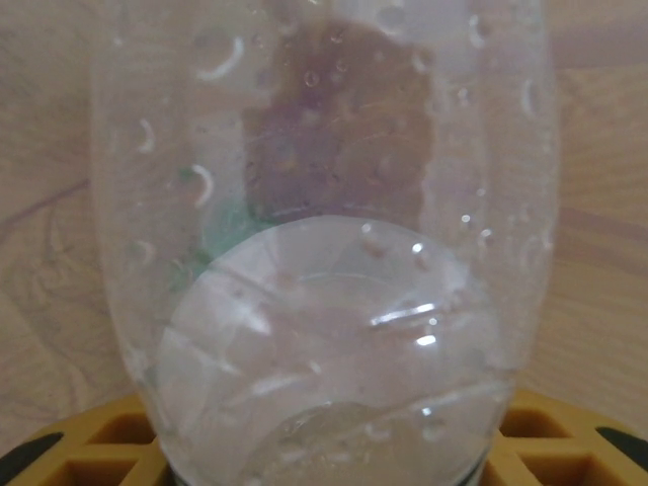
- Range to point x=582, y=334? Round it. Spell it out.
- twelve inches
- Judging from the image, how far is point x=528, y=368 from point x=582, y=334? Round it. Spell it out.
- two inches
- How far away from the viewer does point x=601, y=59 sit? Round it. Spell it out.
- twelve inches
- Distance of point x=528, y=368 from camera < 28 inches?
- yes
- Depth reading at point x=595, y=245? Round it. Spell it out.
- twelve inches
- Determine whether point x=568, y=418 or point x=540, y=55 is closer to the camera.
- point x=568, y=418
